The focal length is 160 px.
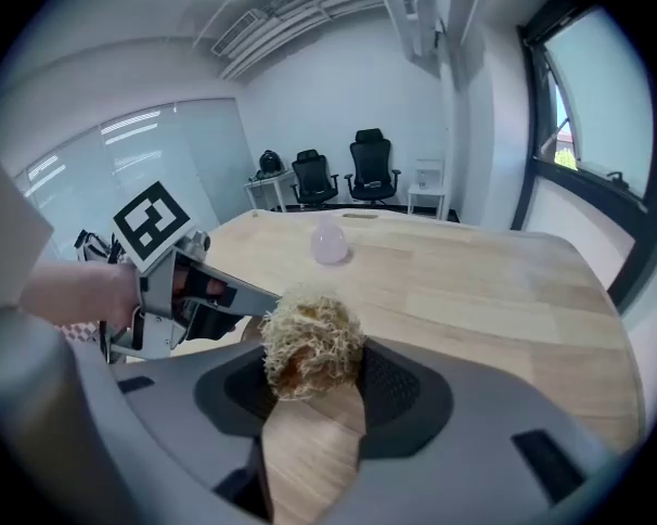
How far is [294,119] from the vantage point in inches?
76.72

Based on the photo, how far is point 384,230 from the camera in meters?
0.41

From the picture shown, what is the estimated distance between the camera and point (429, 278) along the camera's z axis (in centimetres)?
25.1

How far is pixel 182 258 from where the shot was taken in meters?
0.11

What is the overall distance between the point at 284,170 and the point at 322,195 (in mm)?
852

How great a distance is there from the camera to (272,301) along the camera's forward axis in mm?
163

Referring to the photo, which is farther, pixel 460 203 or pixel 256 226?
pixel 460 203

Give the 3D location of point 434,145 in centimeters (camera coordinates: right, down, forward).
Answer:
(125.6, -135.6, 148.7)

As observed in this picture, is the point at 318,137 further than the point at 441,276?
Yes

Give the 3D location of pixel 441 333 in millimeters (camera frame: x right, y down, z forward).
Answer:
(143, 90, 175)

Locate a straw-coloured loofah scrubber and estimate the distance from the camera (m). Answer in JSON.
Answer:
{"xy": [305, 345], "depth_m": 0.066}

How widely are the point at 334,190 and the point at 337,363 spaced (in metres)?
2.22

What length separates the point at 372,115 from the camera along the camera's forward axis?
157.7cm

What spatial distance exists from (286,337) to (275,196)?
2.88 meters

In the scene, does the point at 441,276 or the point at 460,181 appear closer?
the point at 441,276

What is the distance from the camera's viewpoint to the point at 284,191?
2454 millimetres

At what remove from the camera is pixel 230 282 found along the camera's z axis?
131 mm

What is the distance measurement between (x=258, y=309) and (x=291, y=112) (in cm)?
292.6
